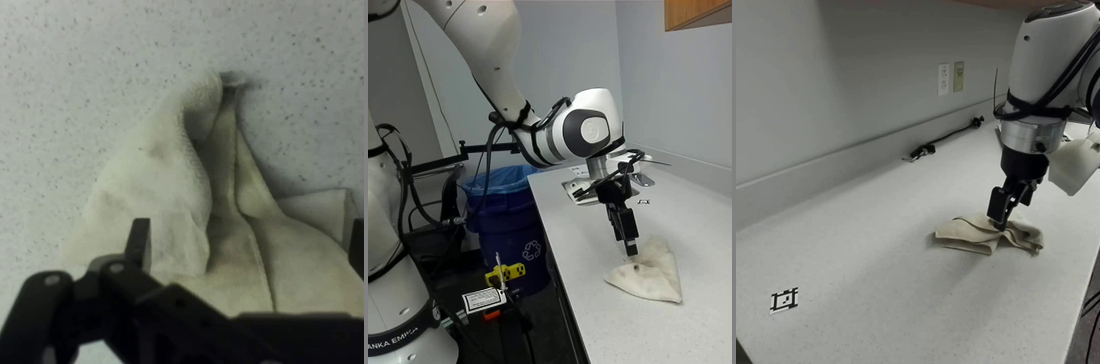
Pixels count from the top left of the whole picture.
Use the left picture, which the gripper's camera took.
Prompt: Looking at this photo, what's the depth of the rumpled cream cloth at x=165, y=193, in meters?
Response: 0.211 m.

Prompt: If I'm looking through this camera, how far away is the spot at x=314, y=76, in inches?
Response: 7.7 in.

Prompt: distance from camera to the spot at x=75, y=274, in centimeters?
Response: 27.6 cm.

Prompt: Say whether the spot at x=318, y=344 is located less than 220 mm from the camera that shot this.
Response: Yes.

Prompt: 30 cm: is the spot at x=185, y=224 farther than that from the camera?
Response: No.

